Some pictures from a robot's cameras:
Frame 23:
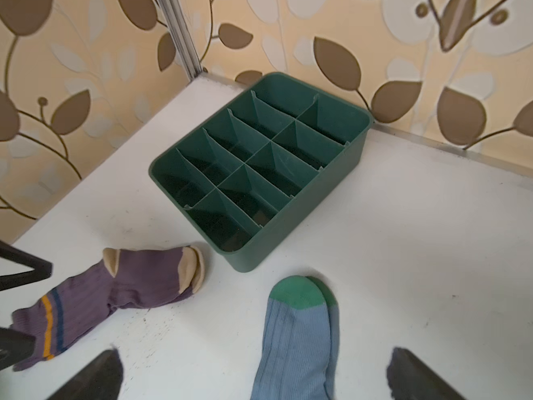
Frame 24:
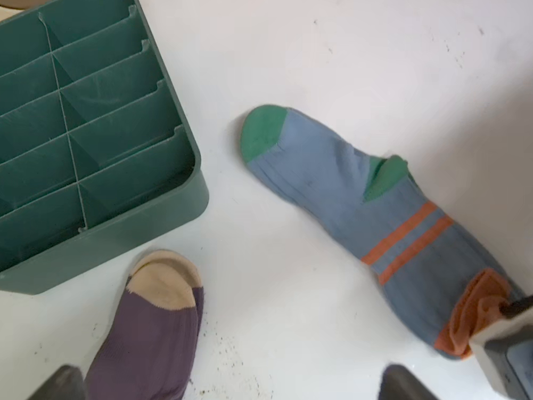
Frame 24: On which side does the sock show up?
right
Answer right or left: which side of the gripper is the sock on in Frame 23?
left
